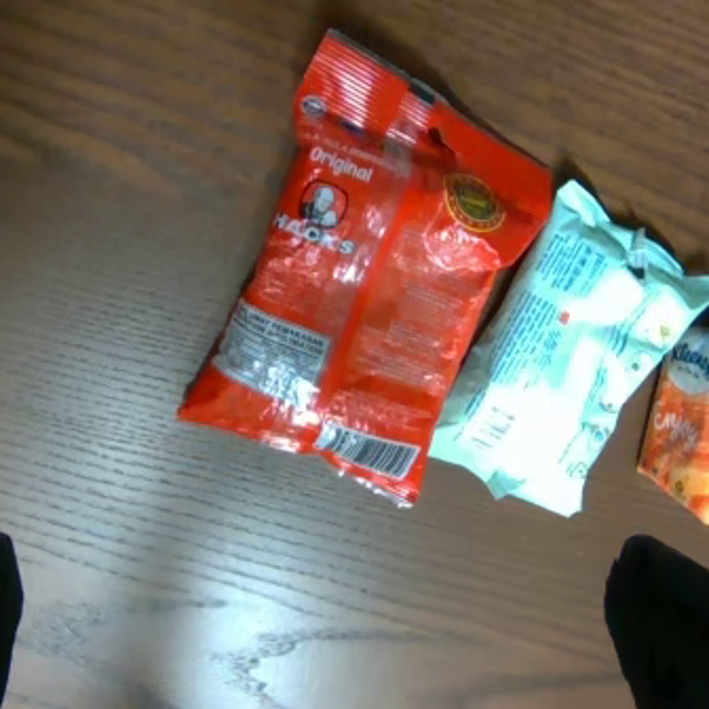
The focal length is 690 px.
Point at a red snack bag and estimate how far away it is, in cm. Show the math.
Position in the image: (366, 266)
Opposite edges: (305, 452), (443, 98)
Size in the image = √((443 − 305)² + (452 − 98)²) = 380 px
Real size ≈ 15.2 cm
Distance from the camera = focal length × real size / size in the image = 690 × 15.2 / 380 = 27.6 cm
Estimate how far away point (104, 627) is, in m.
0.329
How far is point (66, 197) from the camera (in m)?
0.283
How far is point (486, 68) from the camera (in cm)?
28.3
